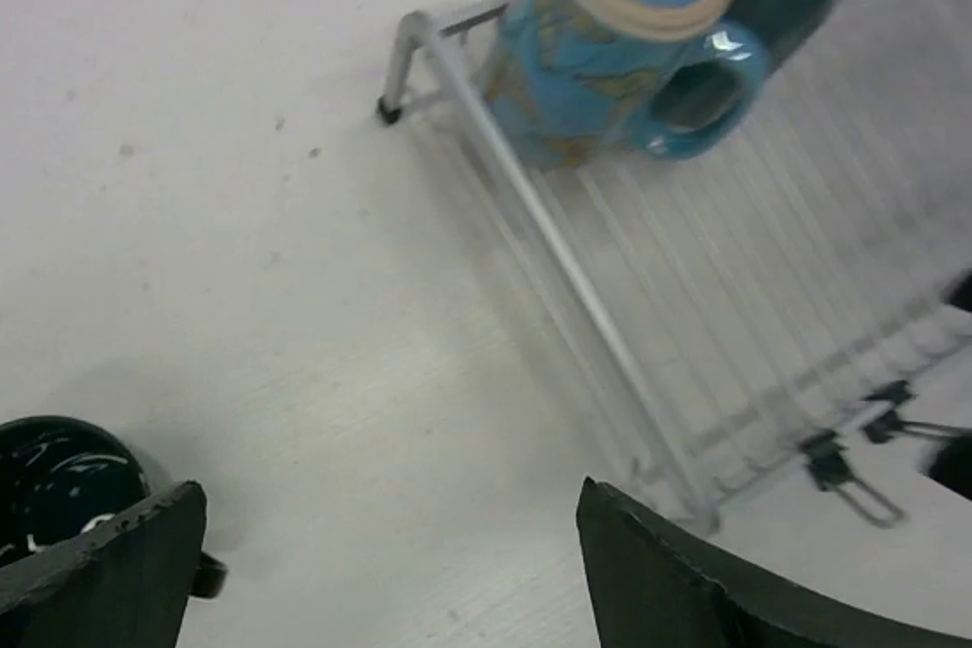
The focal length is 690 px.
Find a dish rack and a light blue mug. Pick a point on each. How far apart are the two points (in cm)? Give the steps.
Dish rack: pixel (745, 298), depth ≈ 44.3 cm
Light blue mug: pixel (580, 62), depth ≈ 29.7 cm
Gap in the image plane ≈ 16.2 cm
Depth gap = 44.3 - 29.7 = 14.6 cm
Distance = √(gap in the image plane² + depth gap²) = √(16.2² + 14.6²) = 21.8 cm
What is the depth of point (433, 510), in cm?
39.4
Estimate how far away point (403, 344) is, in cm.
40.5
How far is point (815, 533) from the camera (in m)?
0.429
